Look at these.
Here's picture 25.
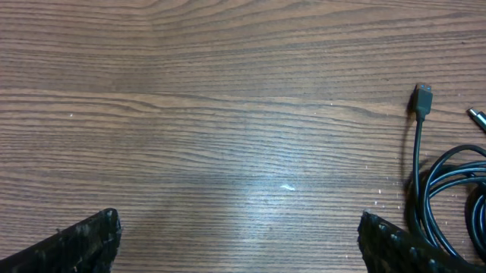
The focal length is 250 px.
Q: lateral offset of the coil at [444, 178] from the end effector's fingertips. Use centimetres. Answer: 16.9cm right.
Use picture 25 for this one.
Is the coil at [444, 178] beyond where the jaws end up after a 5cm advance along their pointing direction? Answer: Yes.
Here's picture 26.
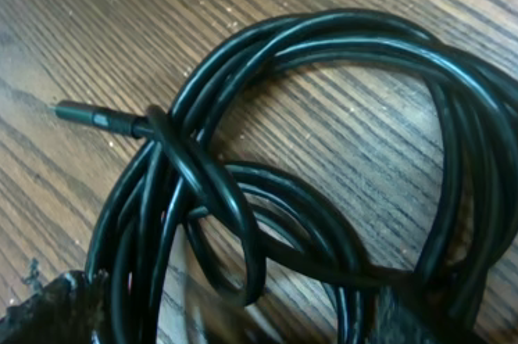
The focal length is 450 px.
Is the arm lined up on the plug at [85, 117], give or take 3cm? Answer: No.
